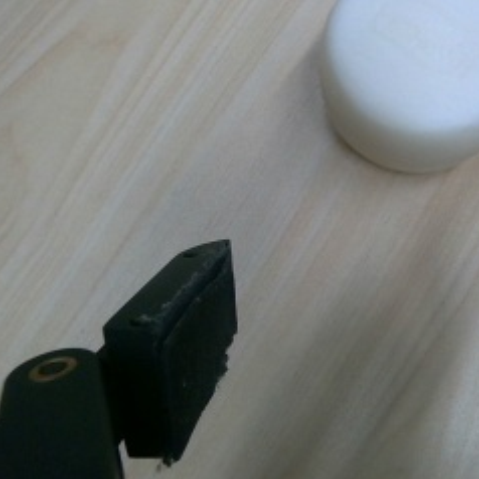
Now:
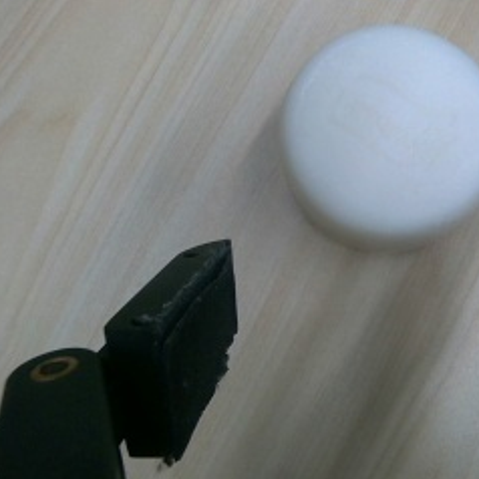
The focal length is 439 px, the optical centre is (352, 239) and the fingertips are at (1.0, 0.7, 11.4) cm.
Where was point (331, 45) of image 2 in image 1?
out of view
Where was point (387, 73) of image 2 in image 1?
out of view
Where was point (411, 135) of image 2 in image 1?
[447, 46]
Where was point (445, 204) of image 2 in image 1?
[476, 110]
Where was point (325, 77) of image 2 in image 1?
out of view
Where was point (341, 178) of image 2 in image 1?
[378, 79]
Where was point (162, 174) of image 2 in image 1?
[203, 94]
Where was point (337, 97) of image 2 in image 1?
[379, 10]
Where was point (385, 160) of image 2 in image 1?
[421, 67]
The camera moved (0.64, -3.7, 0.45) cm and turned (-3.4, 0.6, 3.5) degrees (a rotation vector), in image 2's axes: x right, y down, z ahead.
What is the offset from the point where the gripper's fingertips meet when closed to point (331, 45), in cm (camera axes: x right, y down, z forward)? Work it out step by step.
In image 1: out of view, so can't triangulate
Estimated depth ≈ 12.6 cm
Right of the camera = (x − centre x) × depth / focal length = (331 − 352) × 12.6 / 439 = -0.6 cm
Down from the camera = (y − centre y) × depth / focal length = (45 − 239) × 12.6 / 439 = -5.6 cm
From the fingertips = (right, down, depth) − fingertips = (-0.6, -5.6, 12.6) − (1.0, 0.7, 11.4) = (-1.6, -6.3, 1.2) cm
Between the fingers? no
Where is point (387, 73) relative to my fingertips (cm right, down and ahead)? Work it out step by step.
In image 1: out of view, so can't triangulate
Estimated depth ≈ 12.2 cm
Right of the camera = (x − centre x) × depth / focal length = (387 − 352) × 12.2 / 439 = 1.0 cm
Down from the camera = (y − centre y) × depth / focal length = (73 − 239) × 12.2 / 439 = -4.6 cm
From the fingertips = (right, down, depth) − fingertips = (1.0, -4.6, 12.2) − (1.0, 0.7, 11.4) = (0.0, -5.3, 0.8) cm
Between the fingers? no
